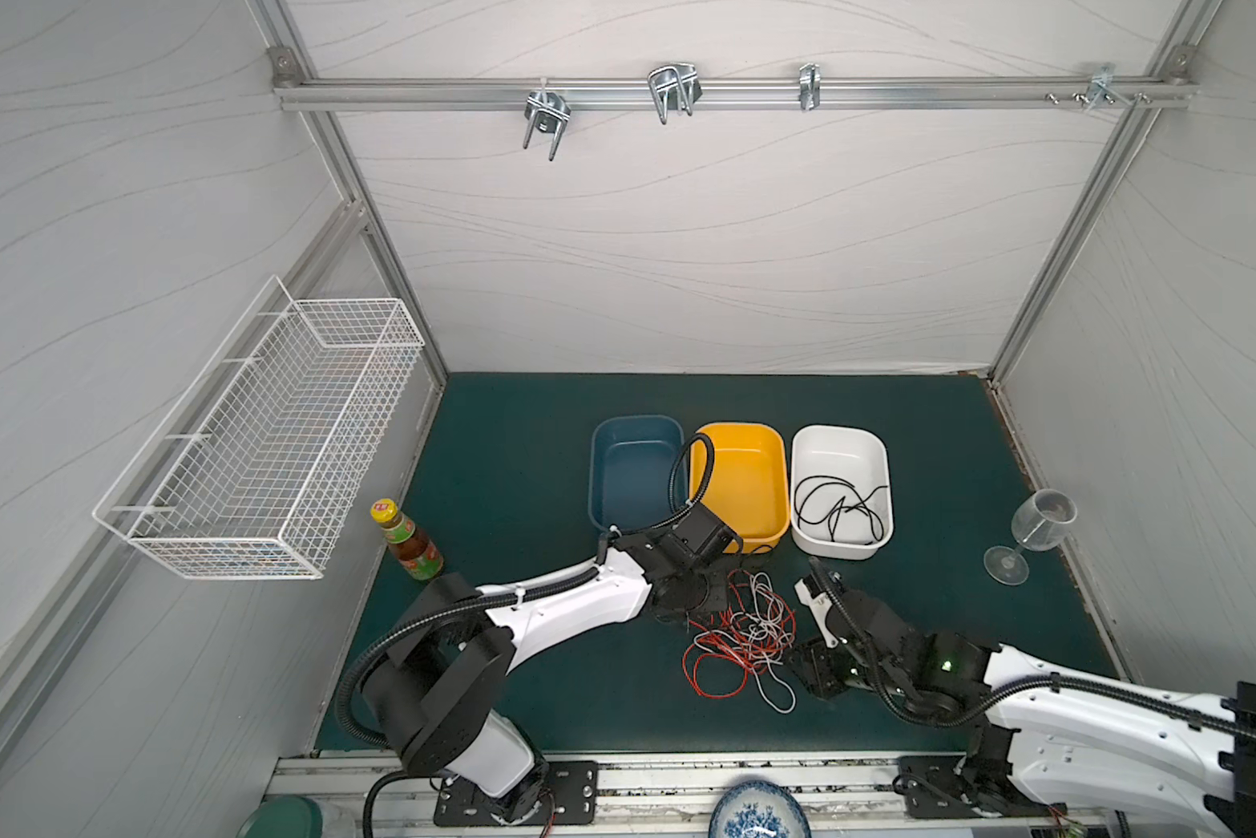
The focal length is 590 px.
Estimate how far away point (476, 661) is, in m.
0.44
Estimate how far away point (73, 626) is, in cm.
50.0
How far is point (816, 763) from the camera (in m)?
0.78
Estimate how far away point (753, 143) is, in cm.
89.7
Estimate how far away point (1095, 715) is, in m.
0.50
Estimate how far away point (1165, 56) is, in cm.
79.7
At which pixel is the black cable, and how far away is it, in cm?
(869, 511), 101.8 cm
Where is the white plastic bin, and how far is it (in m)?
(842, 508), 1.005 m
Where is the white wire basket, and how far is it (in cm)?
(249, 472), 68.5 cm
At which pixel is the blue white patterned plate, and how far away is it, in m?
(761, 836), 0.712 m
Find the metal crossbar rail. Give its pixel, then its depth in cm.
(527, 95), 78.7 cm
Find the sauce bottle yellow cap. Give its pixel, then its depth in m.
(421, 559), 0.887 m
